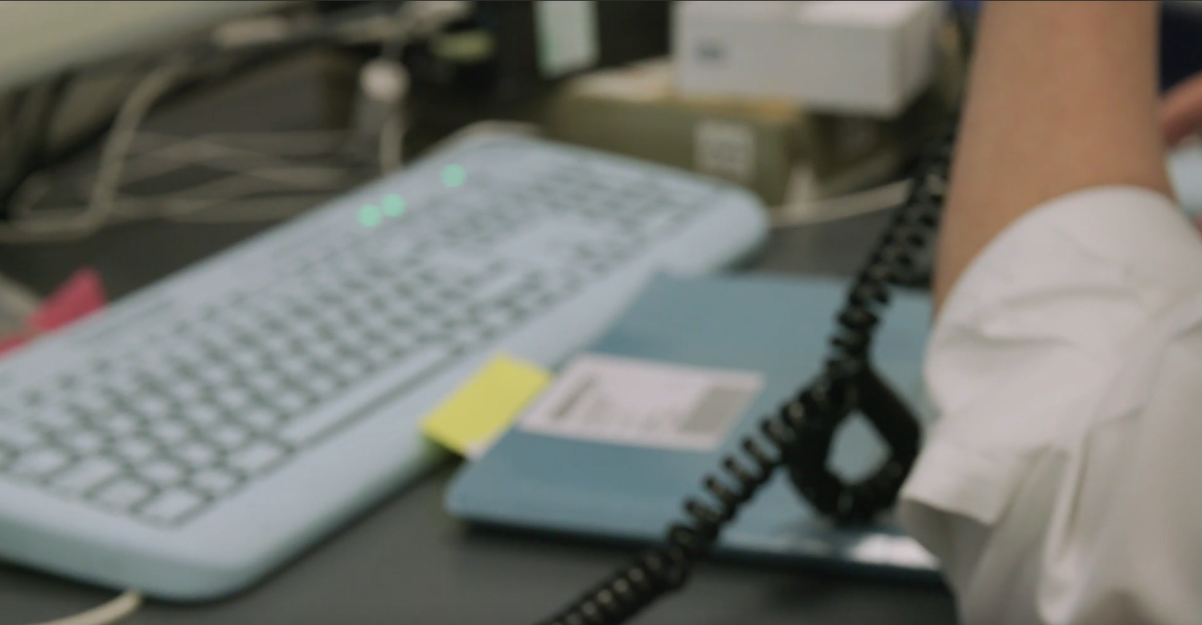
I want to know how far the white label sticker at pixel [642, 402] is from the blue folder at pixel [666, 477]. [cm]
6.9 centimetres
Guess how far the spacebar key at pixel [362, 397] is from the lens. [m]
0.915 metres
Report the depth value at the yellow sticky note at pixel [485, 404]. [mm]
928 millimetres
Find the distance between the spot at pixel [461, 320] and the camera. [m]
0.987 metres
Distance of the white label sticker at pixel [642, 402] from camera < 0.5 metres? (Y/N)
N
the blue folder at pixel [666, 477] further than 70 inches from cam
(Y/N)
N
